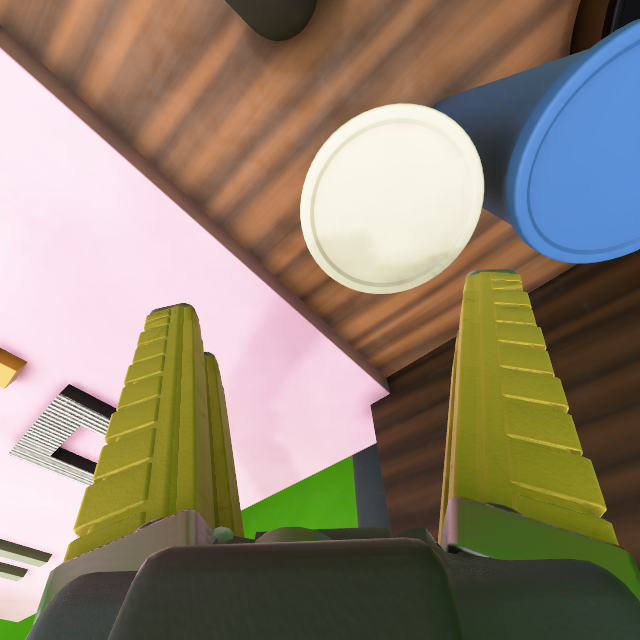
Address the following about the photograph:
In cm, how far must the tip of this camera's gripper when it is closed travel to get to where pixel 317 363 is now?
29.4

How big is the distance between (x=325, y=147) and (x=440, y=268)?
8.6 centimetres

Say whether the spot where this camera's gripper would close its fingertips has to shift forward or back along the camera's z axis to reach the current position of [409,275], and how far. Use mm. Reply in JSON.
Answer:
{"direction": "forward", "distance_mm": 20}

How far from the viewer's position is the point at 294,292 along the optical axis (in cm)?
40.9

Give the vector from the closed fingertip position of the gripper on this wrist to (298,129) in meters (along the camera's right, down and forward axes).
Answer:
(-0.027, -0.199, 0.158)

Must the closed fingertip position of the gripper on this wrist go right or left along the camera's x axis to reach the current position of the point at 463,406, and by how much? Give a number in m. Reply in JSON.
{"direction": "right", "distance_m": 0.030}

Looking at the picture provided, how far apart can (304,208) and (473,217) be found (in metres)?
0.085

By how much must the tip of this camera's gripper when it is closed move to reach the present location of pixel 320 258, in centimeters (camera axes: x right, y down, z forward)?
(-0.4, -3.6, 1.3)

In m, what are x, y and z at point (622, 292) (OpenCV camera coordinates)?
(0.329, -0.030, 0.321)

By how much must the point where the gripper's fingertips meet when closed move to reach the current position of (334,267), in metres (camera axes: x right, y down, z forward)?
(0.004, -0.032, 0.017)

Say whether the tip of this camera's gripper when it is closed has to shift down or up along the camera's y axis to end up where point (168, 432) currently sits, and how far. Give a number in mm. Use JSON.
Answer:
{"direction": "down", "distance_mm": 27}

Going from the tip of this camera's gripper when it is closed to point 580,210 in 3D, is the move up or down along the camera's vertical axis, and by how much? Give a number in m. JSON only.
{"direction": "up", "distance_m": 0.053}

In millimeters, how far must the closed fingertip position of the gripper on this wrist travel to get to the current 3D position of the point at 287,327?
257

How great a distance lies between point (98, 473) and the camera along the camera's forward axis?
6.8 cm

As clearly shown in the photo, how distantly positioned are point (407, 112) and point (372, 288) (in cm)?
8.3

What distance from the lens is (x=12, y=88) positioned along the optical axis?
0.261 metres

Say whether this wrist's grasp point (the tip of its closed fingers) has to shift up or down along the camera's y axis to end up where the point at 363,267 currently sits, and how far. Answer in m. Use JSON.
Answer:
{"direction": "up", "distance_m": 0.032}

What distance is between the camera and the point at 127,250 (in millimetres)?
342

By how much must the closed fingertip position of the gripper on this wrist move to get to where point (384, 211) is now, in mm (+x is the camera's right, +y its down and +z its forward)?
(28, -57, 1)

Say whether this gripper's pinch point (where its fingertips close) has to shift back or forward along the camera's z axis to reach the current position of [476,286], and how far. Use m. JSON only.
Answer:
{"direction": "back", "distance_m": 0.030}
